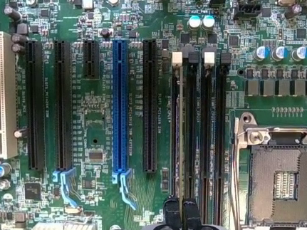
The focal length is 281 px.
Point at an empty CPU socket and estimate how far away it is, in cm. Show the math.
Pixel: (286, 181)
Endpoints: (285, 225), (288, 146)
Span in the image = √((288 - 285)² + (225 - 146)²) = 79 px
Actual span ≈ 5.7 cm
Distance = focal length × actual span / span in the image = 281 × 5.7 / 79 = 20.3 cm
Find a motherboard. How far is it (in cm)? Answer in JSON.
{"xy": [100, 157], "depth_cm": 20.3}
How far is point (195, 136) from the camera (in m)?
0.20
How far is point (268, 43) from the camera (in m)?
0.19
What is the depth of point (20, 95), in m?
0.20
